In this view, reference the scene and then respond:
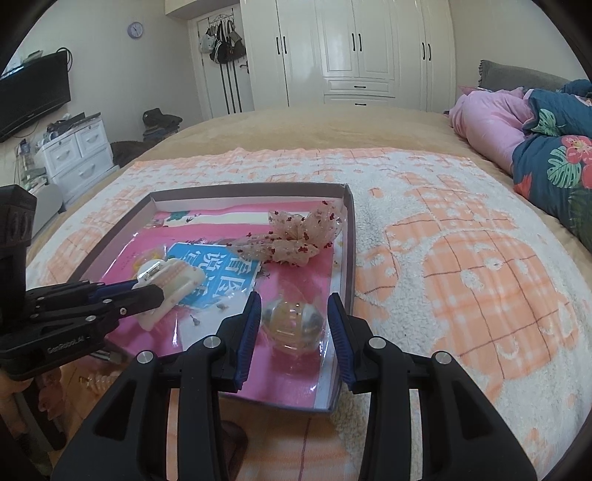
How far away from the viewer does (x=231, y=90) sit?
8.262 feet

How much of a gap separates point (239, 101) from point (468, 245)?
10.658 feet

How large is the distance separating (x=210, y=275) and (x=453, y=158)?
22.53 inches

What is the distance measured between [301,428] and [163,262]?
0.16m

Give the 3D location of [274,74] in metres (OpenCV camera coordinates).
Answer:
(-0.208, -1.828, 1.957)

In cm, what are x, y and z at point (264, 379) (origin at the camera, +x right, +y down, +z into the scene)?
(-1.9, 9.1, 13.1)

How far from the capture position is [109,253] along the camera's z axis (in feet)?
0.76

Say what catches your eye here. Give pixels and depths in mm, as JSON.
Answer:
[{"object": "plastic bag", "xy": [294, 324], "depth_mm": 121}]

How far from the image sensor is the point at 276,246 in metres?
0.19

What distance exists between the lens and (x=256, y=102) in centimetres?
219.5

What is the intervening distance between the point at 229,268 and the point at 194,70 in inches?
138.90

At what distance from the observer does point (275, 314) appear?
0.12 metres

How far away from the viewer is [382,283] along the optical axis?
0.18 meters

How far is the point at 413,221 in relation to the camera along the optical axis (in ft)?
0.78

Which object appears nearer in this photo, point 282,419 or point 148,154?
point 282,419

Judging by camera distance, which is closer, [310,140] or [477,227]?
[477,227]

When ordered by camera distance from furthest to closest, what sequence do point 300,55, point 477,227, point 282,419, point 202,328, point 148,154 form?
point 300,55
point 148,154
point 477,227
point 202,328
point 282,419

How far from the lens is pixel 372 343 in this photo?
76mm
